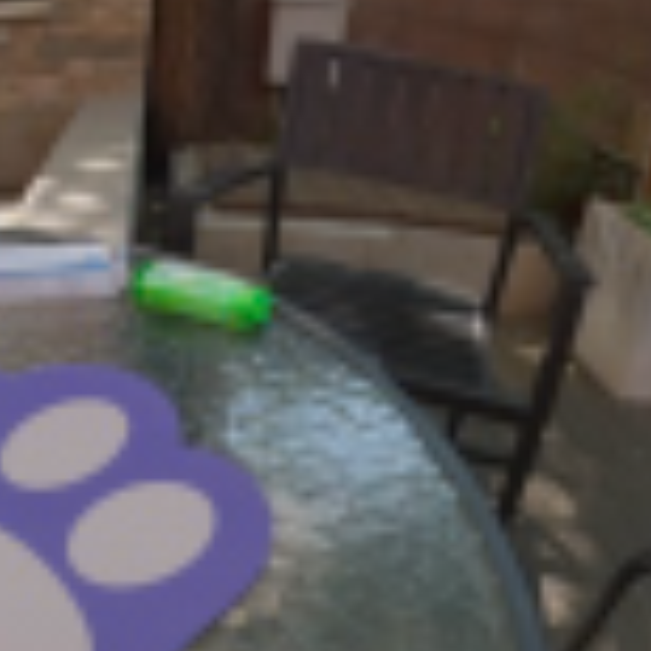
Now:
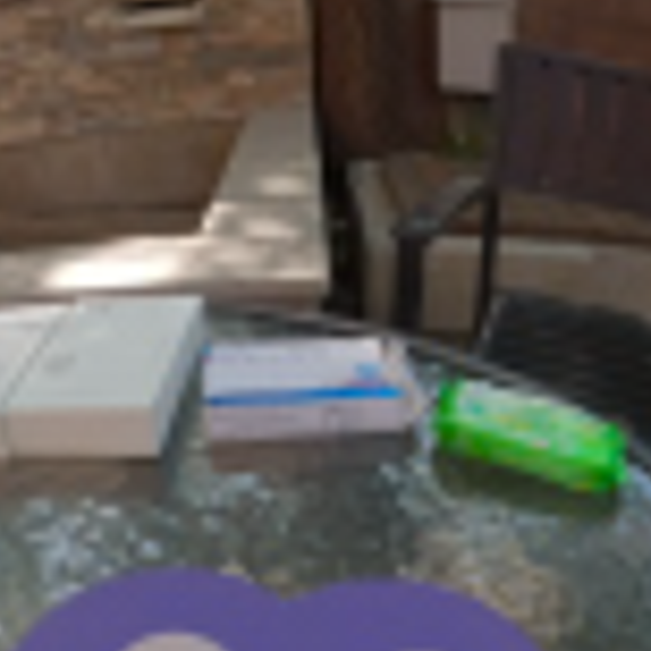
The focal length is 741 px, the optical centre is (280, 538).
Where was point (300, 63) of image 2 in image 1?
[136, 54]
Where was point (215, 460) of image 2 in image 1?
out of view
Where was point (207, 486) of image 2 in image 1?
out of view
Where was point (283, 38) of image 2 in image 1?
[124, 30]
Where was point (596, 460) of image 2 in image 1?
[243, 304]
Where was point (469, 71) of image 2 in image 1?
[297, 66]
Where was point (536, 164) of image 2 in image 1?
[319, 144]
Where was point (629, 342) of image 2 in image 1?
[394, 298]
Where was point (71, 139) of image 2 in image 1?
out of view
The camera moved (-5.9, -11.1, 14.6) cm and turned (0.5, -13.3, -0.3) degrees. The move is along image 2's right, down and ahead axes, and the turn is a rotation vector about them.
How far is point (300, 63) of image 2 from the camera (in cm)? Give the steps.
Same point in image 1: (136, 54)
Lens distortion: too large to triangulate
Estimated depth ≈ 244.3 cm
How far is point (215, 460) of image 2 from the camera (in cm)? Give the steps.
Same point in image 1: out of view, so can't triangulate
Estimated depth ≈ 33.9 cm
